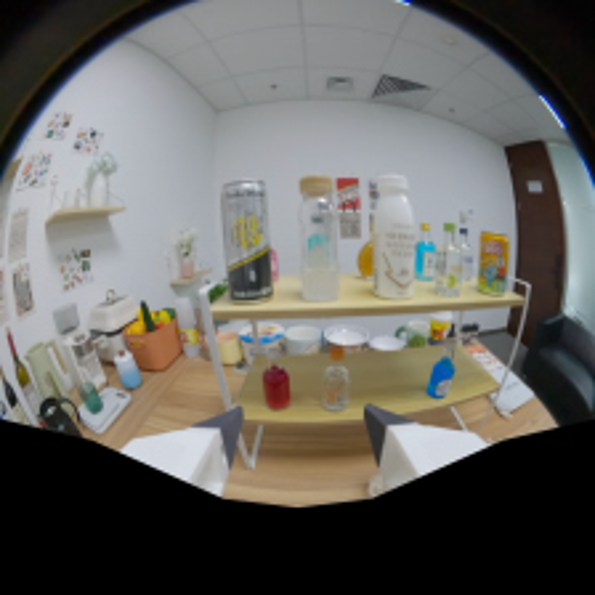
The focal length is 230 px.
Query: Rotating the image by a half turn, which half holds the white kettle, left or right?
1. left
2. right
Result: 2
Query: Is this statement false or true: the small red bottle at x=277, y=386 is not to the left of the blue bottle at x=439, y=375?
1. true
2. false
Result: 2
Query: If the blue bottle at x=439, y=375 got shoved away from the cork lid, would it move to the right from the camera's view?
1. yes
2. no
Result: 1
Query: To bring the small red bottle at x=277, y=386 into the middle of the view after focusing on the white kettle, should I tell the operator to pan right or left?
1. left
2. right
Result: 2
